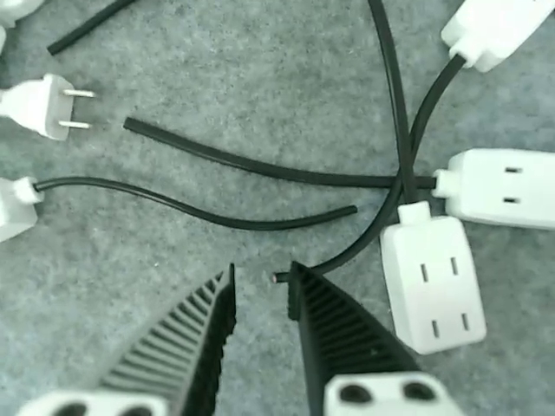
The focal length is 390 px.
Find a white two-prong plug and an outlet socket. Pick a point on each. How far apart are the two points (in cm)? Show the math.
White two-prong plug: pixel (38, 107), depth ~ 15.3 cm
Outlet socket: pixel (432, 278), depth ~ 14.8 cm
Gap in the image plane ~ 16.5 cm
Depth gap = 15.3 - 14.8 = 0.5 cm
Total distance = sqrt(gap in the image plane**2 + depth gap**2) = sqrt(16.5**2 + 0.5**2) = 16.5 cm
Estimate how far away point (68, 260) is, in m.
0.162
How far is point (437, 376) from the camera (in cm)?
16.7
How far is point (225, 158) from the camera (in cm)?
16.7
